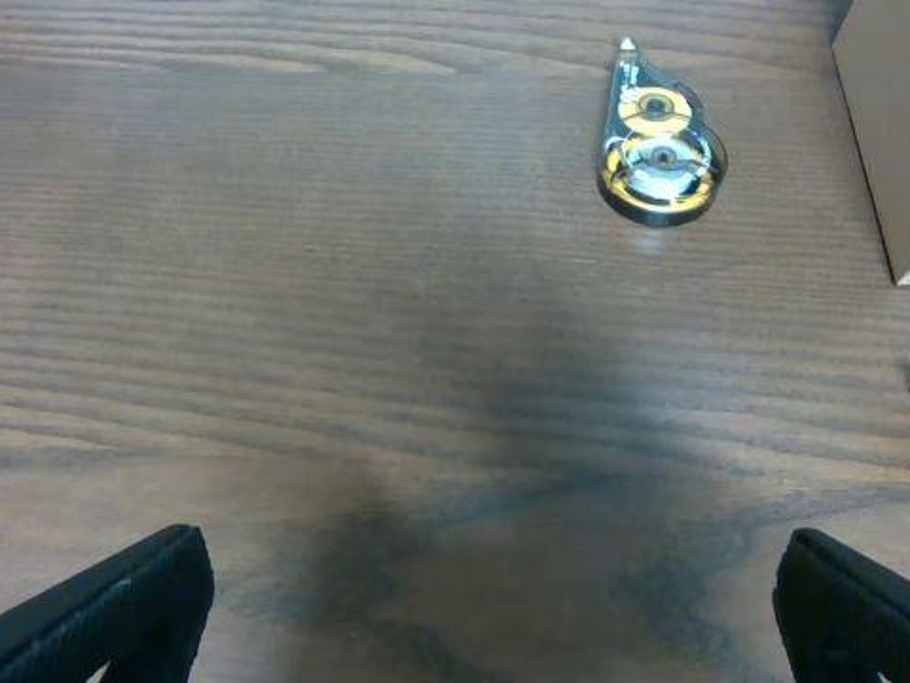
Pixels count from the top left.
Query: How wide do my fingers need to spread to hold the tape roller located at (662, 167) in cm? Just the number.
Result: 4.4
Query: Compute the depth of the tape roller located at (662, 167) in camera coordinates. (Unit: cm) Just the number.
Result: 22.8
